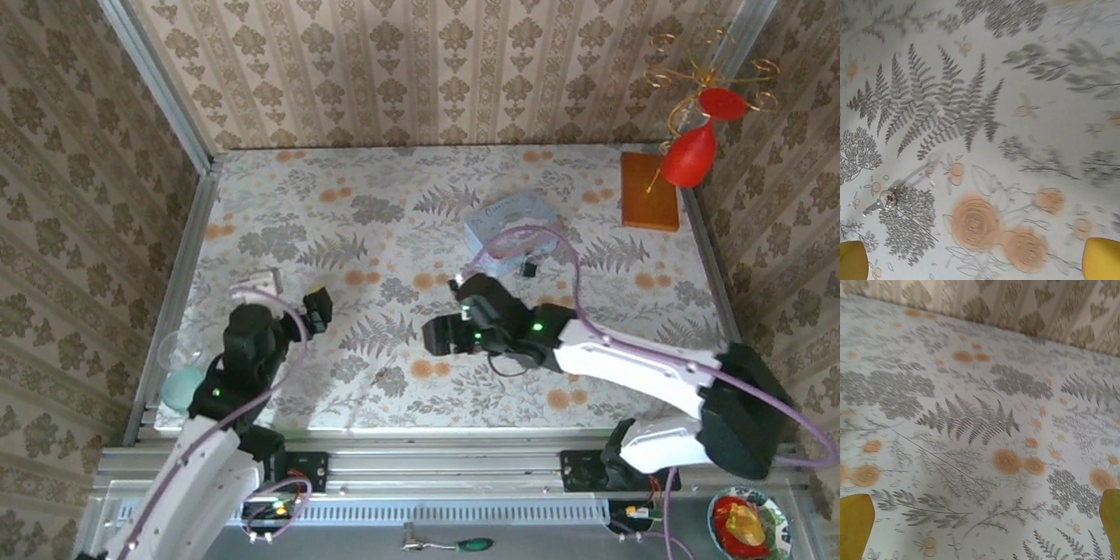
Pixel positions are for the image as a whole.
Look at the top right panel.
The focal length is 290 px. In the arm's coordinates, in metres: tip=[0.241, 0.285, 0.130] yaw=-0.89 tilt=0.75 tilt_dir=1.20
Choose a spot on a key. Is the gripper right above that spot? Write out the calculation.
Key: pixel (892, 198)
Going straight down, the gripper lands at: (1043, 225)
Gap right in the picture ≈ -0.127 m
Gap up in the picture ≈ 0.021 m
Picture right, in the arm's axes = (cos(yaw), sin(yaw)) = (cos(-0.89), sin(-0.89)) = (0.629, -0.777)
Picture up, in the arm's axes = (-sin(yaw), cos(yaw)) = (0.777, 0.629)
Move = gap right × picture right + gap up × picture up = -0.127 × (0.629, -0.777) + 0.021 × (0.777, 0.629) = (-0.064, 0.112) m
Goal = tip + move = (0.241, 0.285) + (-0.064, 0.112) = (0.177, 0.397) m
Distance to move = √((-0.064)² + 0.112²) = 0.129 m
Lined up (within 0.02 m)? 0.129 ≥ 0.02, so no
